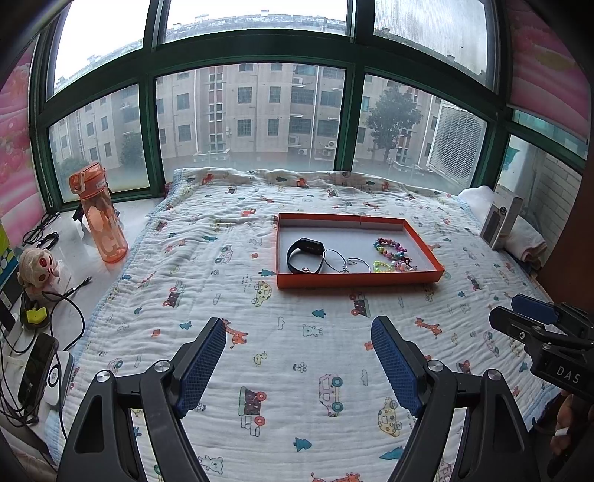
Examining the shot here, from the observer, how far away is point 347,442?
0.574 ft

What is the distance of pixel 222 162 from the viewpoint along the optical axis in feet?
2.105

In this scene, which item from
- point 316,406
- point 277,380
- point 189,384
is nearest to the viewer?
point 189,384

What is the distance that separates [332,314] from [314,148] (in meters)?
0.527

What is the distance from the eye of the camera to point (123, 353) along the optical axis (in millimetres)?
227

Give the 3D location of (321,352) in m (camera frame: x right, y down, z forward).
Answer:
(0.030, 0.118, 0.267)

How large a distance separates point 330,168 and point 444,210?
0.410 m

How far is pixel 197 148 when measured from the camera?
0.601 meters

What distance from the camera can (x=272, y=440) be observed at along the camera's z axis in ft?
0.575

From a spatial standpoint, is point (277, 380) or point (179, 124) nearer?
point (277, 380)

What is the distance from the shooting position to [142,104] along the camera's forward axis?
436mm

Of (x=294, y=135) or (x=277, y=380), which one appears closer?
(x=277, y=380)

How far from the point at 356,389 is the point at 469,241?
0.541 m

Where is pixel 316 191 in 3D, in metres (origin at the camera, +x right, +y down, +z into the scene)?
(0.053, -0.189, 0.633)

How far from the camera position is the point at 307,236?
0.462m

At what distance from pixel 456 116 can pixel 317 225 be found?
694mm

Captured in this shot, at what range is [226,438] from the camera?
171 mm

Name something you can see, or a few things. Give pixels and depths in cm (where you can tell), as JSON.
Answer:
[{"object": "black wristband", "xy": [304, 256], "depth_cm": 41.3}, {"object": "orange tray", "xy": [356, 278], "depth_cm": 34.5}, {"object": "plush toy", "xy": [38, 264]}, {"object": "yellow-green bead bracelet", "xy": [382, 266]}, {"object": "orange water bottle", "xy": [98, 214]}, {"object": "multicoloured bead bracelet", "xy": [389, 247]}]
